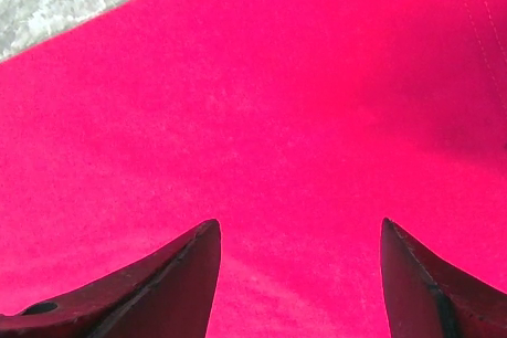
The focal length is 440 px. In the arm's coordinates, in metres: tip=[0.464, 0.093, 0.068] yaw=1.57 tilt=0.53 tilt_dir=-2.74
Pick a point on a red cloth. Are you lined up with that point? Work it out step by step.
Red cloth: at (357, 71)
Going straight down, the gripper lands at: (328, 176)
Gap right in the picture ≈ 0.012 m
Gap up in the picture ≈ 0.047 m
Picture right, in the arm's axes = (cos(yaw), sin(yaw)) = (cos(1.57), sin(1.57)) = (0.001, 1.000)
Picture up, in the arm's axes = (-sin(yaw), cos(yaw)) = (-1.000, 0.001)
Move = gap right × picture right + gap up × picture up = 0.012 × (0.001, 1.000) + 0.047 × (-1.000, 0.001) = (-0.047, 0.012) m
Target = tip + move = (0.464, 0.093) + (-0.047, 0.012) = (0.417, 0.105) m
Distance to move = √((-0.047)² + 0.012²) = 0.049 m
Lined up (within 0.02 m)? 0.049 ≥ 0.02, so no
